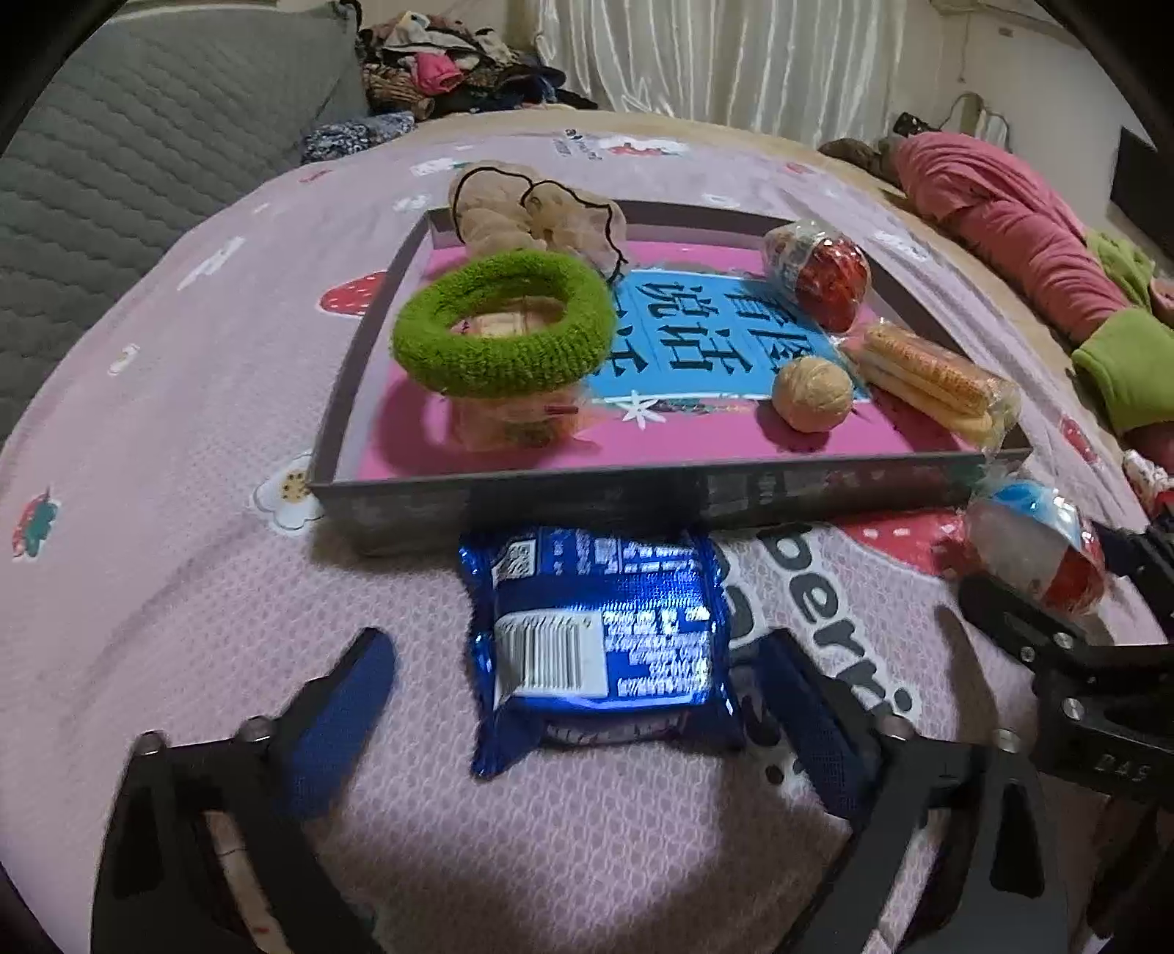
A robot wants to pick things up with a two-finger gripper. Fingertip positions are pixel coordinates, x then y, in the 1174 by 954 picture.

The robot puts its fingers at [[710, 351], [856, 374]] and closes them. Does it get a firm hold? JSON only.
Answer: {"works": false, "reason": "misses"}

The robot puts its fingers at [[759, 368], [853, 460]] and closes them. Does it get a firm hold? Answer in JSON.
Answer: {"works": true}

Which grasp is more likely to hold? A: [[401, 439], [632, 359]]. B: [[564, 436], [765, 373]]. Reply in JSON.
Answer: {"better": "A", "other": "finger_hits_object"}

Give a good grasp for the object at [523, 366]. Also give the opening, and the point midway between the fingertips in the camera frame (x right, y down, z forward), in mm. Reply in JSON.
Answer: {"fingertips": [[388, 382], [629, 357]], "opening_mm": 90, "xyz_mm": [-26, -50, 157]}

